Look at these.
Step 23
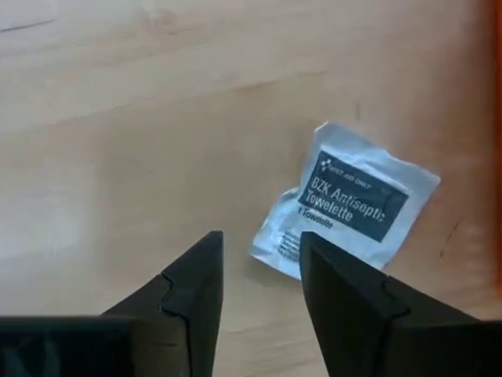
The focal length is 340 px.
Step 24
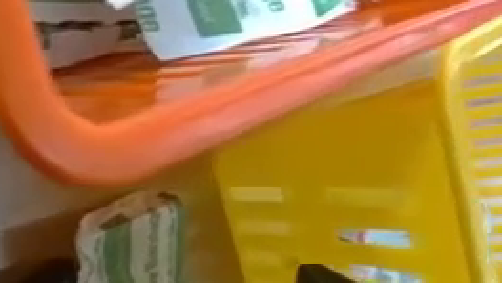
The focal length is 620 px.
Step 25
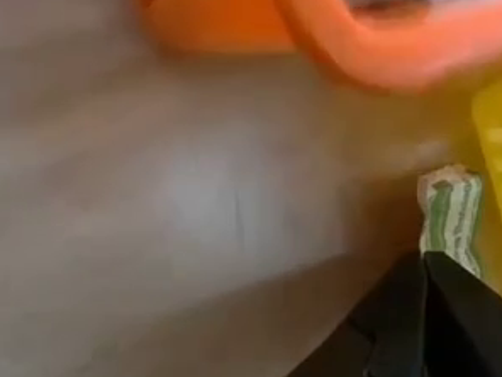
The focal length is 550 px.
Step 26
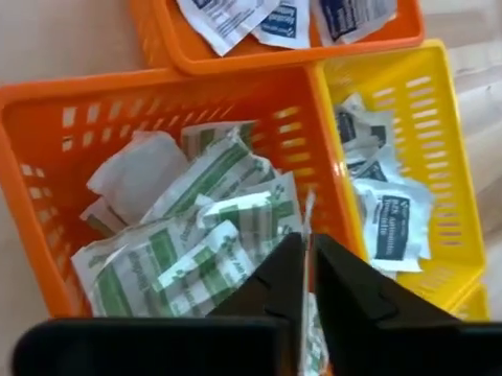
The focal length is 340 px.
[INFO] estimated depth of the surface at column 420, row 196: 19.7 cm.
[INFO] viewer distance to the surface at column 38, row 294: 13.6 cm.
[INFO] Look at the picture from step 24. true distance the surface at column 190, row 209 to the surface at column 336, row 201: 3.1 cm.
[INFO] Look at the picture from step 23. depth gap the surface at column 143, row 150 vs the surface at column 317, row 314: 2.9 cm.
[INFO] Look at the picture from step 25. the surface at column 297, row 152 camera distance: 10.0 cm.
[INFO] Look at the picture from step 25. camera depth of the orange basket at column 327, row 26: 4.0 cm.
